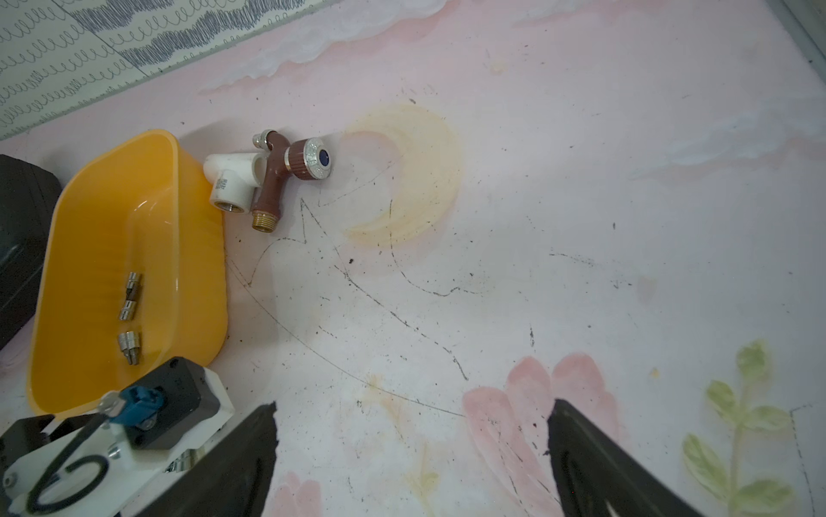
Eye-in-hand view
Query: Where's the white pipe fitting relative to the claw, left or right?
Result: Left
Query: Where's the yellow box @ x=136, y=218 relative to the claw, left or right?
Result: Left
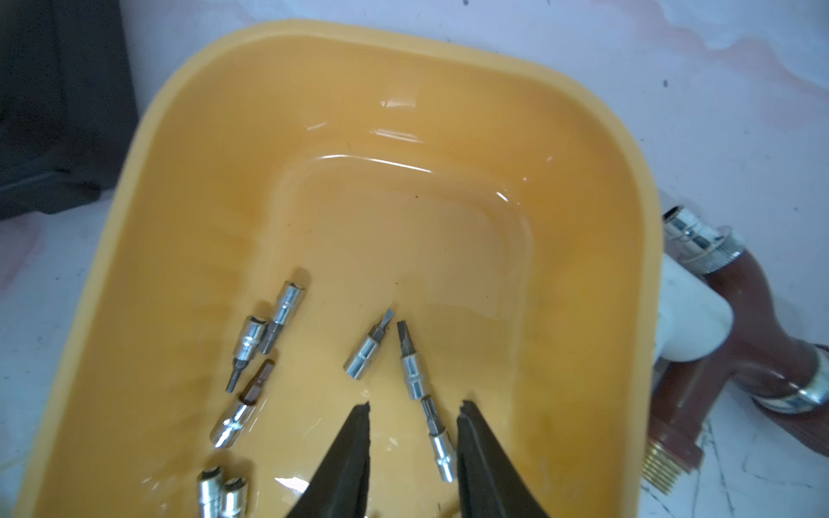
Query: Where's the brown tap fitting relative to the claw, left or right?
Result: Right
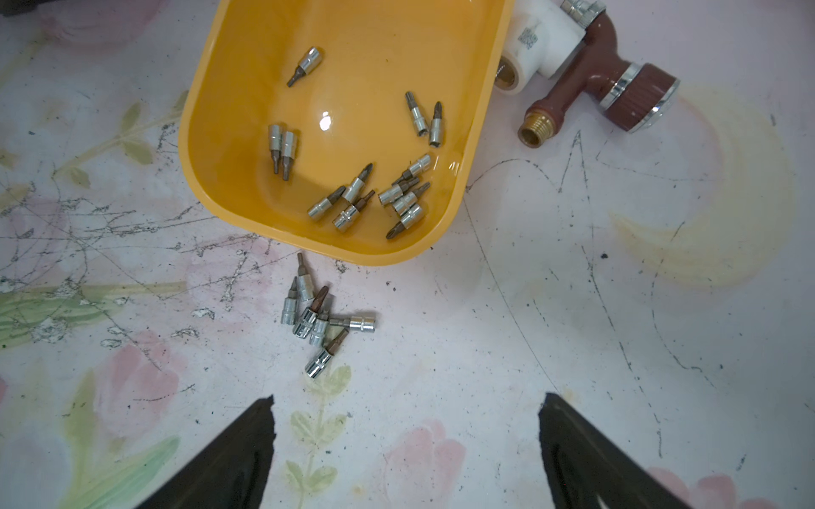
Query: Where's the yellow box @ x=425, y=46 relative to the claw, left or right?
Result: Right
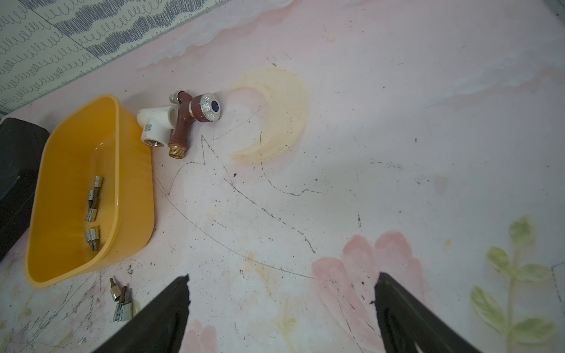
Query: Where's the brown tap fitting @ x=199, y=108 relative to the claw, left or right?
Result: Left
